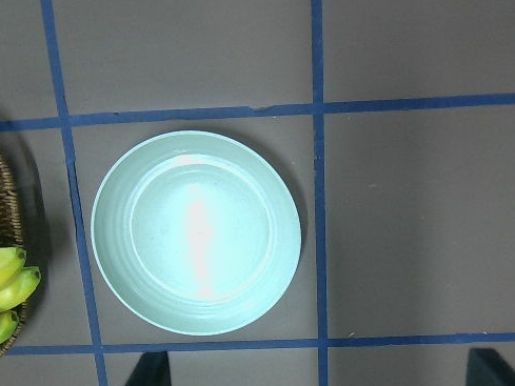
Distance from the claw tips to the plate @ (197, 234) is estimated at 336 millimetres.
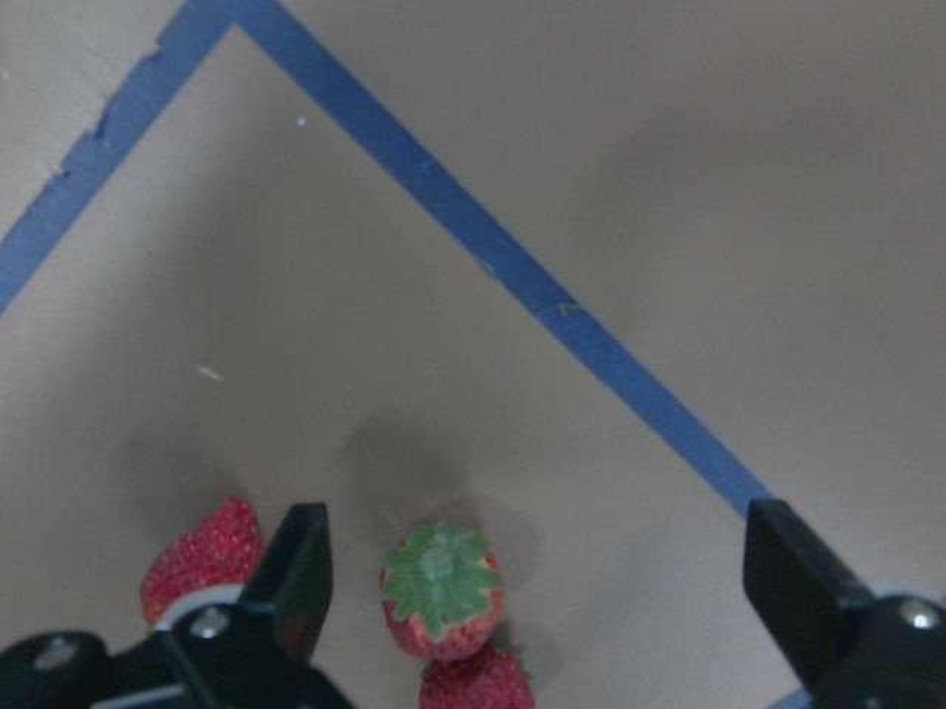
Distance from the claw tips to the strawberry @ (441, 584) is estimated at 27 millimetres.
